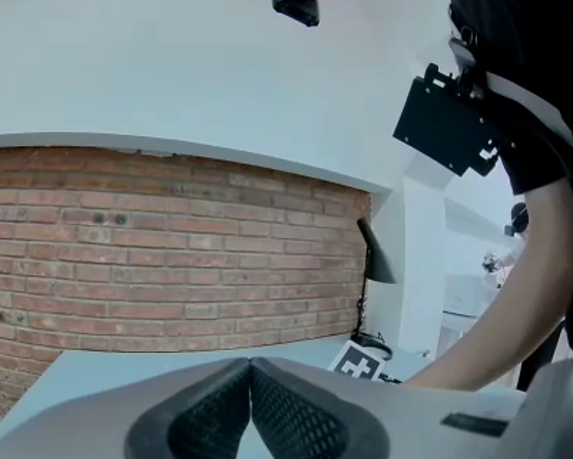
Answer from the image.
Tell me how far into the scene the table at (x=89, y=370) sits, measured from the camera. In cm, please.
37.2 centimetres
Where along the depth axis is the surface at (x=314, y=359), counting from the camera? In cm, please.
69.5 centimetres
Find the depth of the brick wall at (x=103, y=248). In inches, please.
20.9 inches
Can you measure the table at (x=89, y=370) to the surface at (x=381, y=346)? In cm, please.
100.6 centimetres
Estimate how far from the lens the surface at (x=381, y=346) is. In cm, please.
77.3 centimetres
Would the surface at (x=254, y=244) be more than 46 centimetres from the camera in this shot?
Yes
